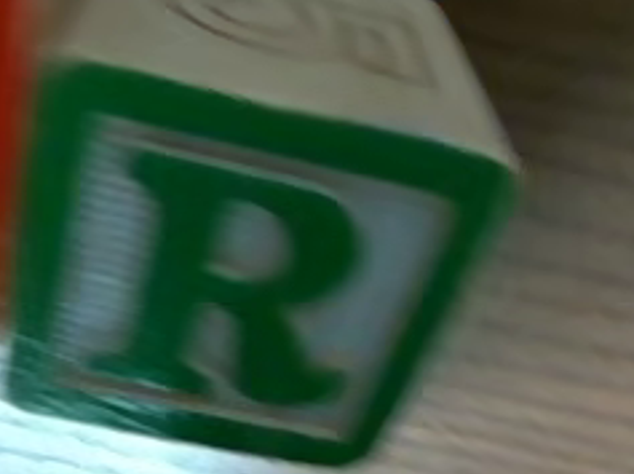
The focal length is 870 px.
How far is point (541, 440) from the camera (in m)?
0.112
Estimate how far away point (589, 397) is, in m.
0.108
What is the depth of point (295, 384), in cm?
6.4
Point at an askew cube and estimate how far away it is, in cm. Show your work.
Position in the image: (271, 172)
Opposite edges: (30, 153), (484, 244)
Apparent span = √((484 - 30)² + (244 - 153)²) = 463 px
Actual span ≈ 3.0 cm
Depth = focal length · actual span / apparent span = 870 · 3.0 / 463 = 5.6 cm
